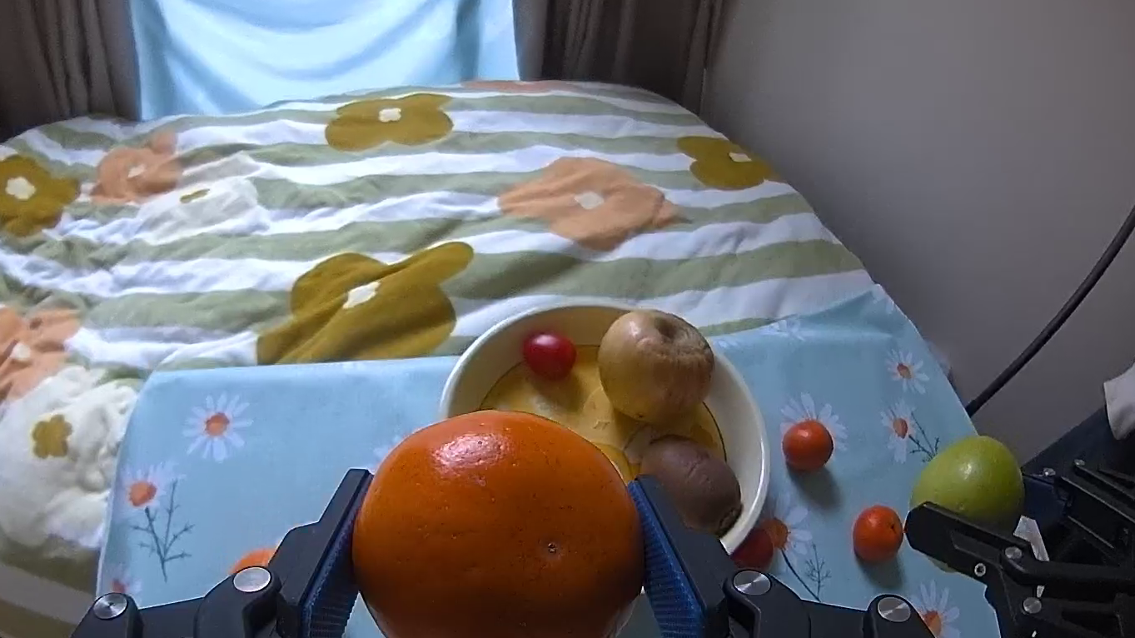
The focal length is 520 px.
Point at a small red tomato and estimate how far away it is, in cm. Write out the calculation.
Position in the image: (547, 353)
Endpoints: (522, 346), (574, 363)
Size in the image = sqrt((574 - 522)**2 + (363 - 346)**2) = 55 px
Real size ~ 3.6 cm
Depth = focal length * real size / size in the image = 520 * 3.6 / 55 = 34.0 cm
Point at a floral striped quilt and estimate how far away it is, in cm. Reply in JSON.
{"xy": [66, 262], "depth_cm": 67.2}
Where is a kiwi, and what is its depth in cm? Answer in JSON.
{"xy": [699, 480], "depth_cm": 25.5}
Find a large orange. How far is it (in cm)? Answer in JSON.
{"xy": [496, 552], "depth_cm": 7.8}
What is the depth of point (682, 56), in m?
1.247
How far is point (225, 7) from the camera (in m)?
1.012
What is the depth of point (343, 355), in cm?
57.4
